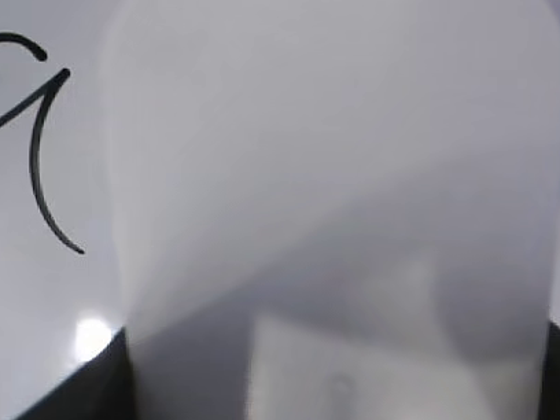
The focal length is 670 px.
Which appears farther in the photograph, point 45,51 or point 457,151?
point 45,51

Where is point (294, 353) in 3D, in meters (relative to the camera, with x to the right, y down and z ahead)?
(0.002, 0.020, 0.095)

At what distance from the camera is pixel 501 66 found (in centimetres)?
8.3

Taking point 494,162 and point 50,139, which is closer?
point 494,162

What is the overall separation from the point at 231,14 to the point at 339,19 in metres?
0.013

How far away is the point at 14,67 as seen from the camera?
0.182 m

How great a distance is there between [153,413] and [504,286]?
2.15 inches

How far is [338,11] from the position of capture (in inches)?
3.25

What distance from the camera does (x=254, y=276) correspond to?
0.092 metres

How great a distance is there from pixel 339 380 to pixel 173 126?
42mm

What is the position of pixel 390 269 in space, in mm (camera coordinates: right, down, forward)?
(15, 8, 91)

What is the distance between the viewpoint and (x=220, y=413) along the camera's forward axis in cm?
9.9

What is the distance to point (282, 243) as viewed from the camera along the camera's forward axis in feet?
0.298

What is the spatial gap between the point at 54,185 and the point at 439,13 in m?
0.139

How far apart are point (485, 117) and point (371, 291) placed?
0.092 feet

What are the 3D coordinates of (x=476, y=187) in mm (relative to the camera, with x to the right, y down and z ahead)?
(26, -3, 87)

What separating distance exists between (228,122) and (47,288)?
0.138 metres

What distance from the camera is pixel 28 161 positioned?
190 millimetres

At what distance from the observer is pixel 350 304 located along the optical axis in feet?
0.303

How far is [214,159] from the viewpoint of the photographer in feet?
0.290

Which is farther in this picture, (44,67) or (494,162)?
(44,67)
